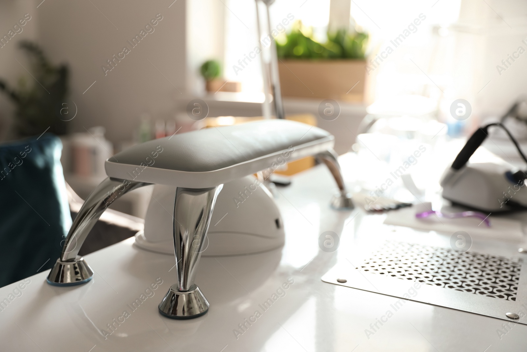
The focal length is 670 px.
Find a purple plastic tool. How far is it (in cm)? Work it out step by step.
Position in the image: (456, 215)
Edge pixels: (416, 213), (487, 217)
Span in the image = sqrt((487 - 416)^2 + (217 - 213)^2) = 71 px
Actual span ≈ 10.9 cm
Distance = focal length * actual span / span in the image = 670 * 10.9 / 71 = 102.9 cm
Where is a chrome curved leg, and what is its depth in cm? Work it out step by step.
Position in the image: (188, 251)
Edge pixels: (180, 317), (197, 190)
Span in the image = sqrt((197 - 180)^2 + (317 - 190)^2) = 128 px
Actual span ≈ 13.3 cm
Distance = focal length * actual span / span in the image = 670 * 13.3 / 128 = 69.6 cm
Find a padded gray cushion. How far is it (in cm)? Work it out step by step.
Position in the image: (222, 146)
Edge pixels: (108, 160), (328, 132)
Span in the image = sqrt((328 - 108)^2 + (160 - 132)^2) = 222 px
Actual span ≈ 25.0 cm
Distance = focal length * actual span / span in the image = 670 * 25.0 / 222 = 75.5 cm
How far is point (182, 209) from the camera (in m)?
0.689
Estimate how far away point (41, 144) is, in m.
1.167
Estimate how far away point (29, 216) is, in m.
1.086
